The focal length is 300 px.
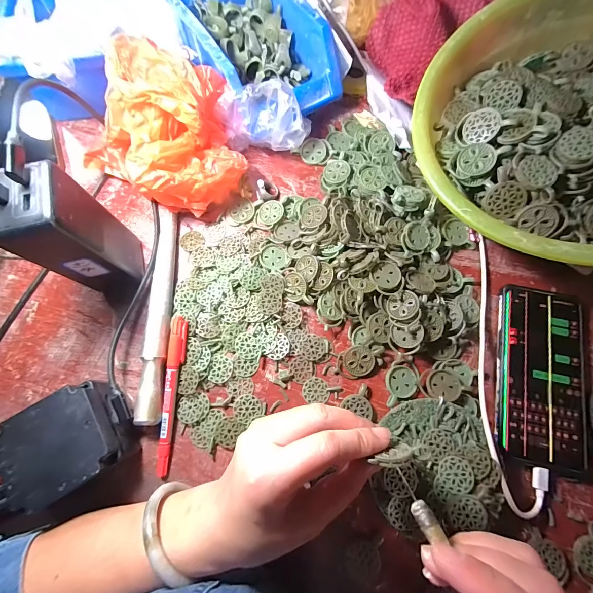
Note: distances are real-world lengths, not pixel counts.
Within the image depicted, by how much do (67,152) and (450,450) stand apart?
0.530 metres

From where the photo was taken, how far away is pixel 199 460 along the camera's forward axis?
0.277 meters

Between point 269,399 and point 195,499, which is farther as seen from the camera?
point 269,399

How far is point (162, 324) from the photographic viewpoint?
11.60 inches

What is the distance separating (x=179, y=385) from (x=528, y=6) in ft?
1.589

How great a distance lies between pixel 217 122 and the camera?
33.0 centimetres

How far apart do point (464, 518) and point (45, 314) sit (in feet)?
1.404

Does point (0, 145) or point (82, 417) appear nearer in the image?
point (82, 417)

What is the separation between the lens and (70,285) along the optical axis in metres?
0.325

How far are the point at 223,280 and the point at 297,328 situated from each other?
92 mm

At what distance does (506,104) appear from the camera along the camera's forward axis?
10.78 inches

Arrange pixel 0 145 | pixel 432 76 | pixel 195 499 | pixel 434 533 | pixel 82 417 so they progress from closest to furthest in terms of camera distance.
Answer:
pixel 434 533
pixel 195 499
pixel 82 417
pixel 432 76
pixel 0 145

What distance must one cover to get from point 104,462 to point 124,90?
32.2cm

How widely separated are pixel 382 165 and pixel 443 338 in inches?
7.52

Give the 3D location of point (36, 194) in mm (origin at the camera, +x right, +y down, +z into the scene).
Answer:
(-176, -69, 206)

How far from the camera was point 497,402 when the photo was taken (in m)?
0.284

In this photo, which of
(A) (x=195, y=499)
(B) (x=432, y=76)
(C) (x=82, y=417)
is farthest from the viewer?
(B) (x=432, y=76)

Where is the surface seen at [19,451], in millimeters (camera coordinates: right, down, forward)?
(-218, 122, 239)

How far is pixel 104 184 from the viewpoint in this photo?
0.357 metres

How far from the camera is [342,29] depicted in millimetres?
360

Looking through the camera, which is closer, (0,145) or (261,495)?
(261,495)

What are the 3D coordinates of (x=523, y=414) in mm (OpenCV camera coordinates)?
(205, 107, 275)

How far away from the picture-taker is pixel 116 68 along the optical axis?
0.286 m
